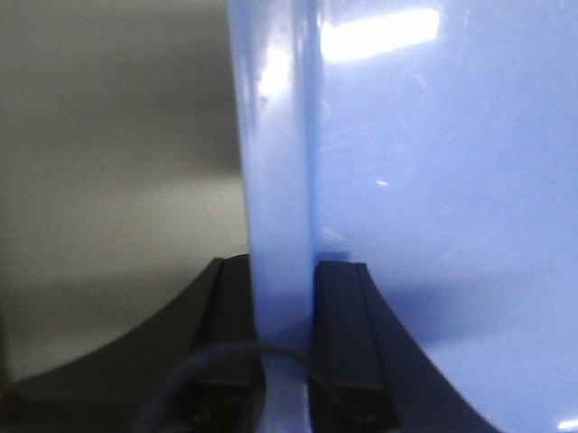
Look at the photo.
The camera sees the surface at (309, 42) at a depth of 11.6 centimetres.
The surface at (456, 77) appears at a camera distance of 12.1 centimetres.
The straight-line distance between the surface at (230, 350) and the surface at (536, 157) is 10.4 centimetres.
Checking the surface at (537, 115) against the surface at (230, 350), the farther from the camera turns out to be the surface at (537, 115).
Depth-wise, of the surface at (265, 199) and the surface at (344, 110), the nearer is the surface at (265, 199).
The image puts the surface at (536, 157) at a depth of 13.0 centimetres.
